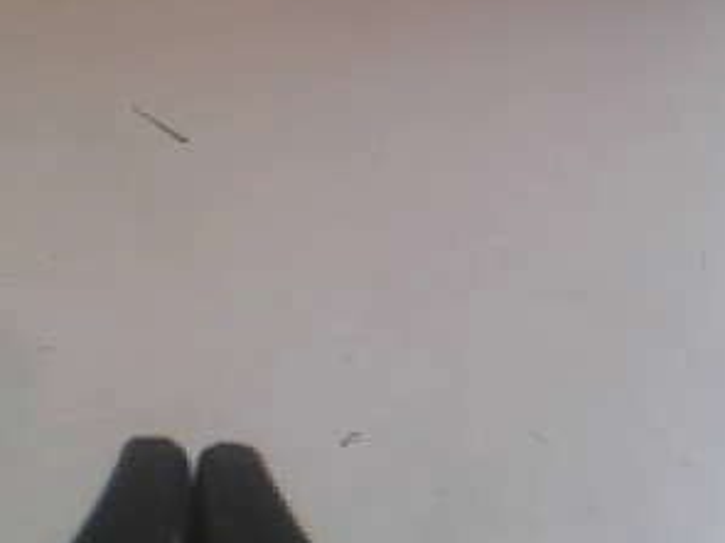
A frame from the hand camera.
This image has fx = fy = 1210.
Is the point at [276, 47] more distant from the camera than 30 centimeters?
yes
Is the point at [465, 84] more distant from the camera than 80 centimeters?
no
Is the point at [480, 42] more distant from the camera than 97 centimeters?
no
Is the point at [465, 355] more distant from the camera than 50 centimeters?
no
